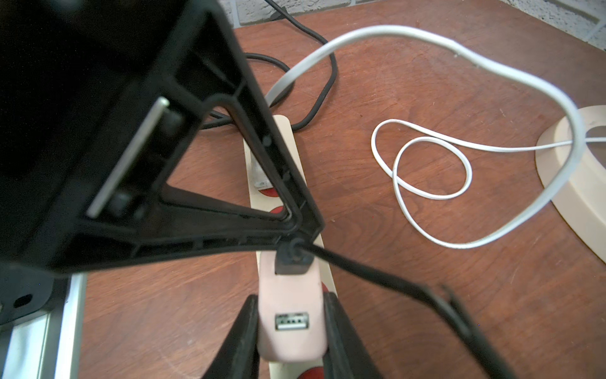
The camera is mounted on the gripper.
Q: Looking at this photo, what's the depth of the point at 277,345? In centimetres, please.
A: 6.9
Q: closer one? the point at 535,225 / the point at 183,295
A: point at 183,295
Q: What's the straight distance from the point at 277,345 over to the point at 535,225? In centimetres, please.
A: 22.6
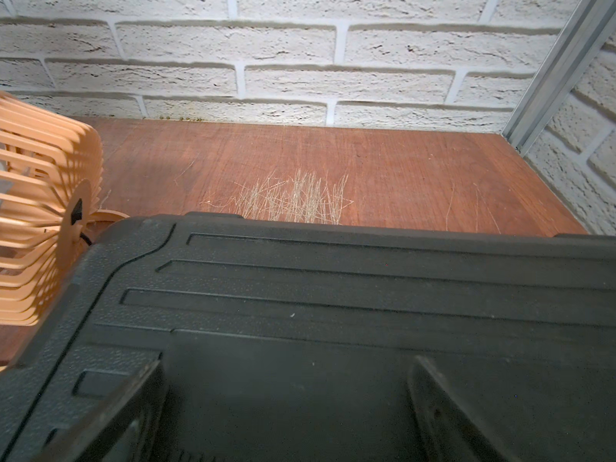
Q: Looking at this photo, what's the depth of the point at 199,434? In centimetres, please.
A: 8.9
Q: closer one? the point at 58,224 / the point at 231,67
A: point at 58,224
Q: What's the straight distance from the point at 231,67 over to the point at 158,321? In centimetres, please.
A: 36.2
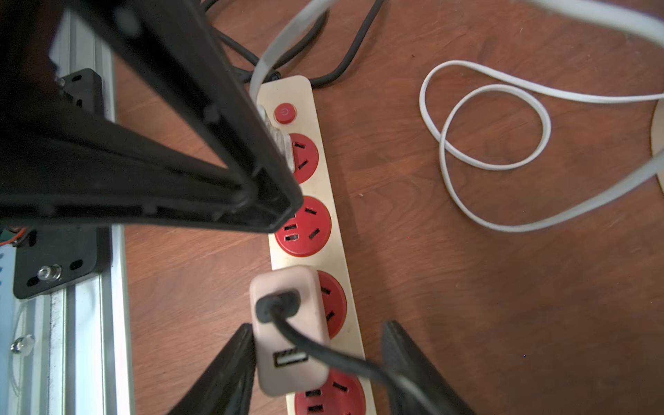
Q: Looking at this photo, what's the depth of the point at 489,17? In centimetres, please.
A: 20.2
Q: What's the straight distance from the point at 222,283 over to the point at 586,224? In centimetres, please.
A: 25.0
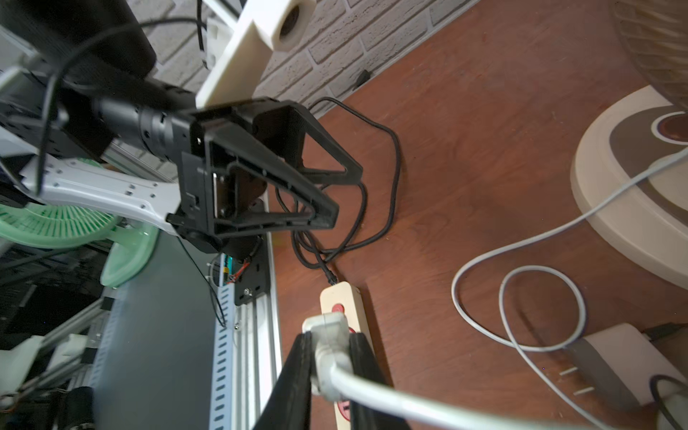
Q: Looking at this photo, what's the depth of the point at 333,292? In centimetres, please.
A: 30.3
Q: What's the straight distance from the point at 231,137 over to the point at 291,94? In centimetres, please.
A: 48.2
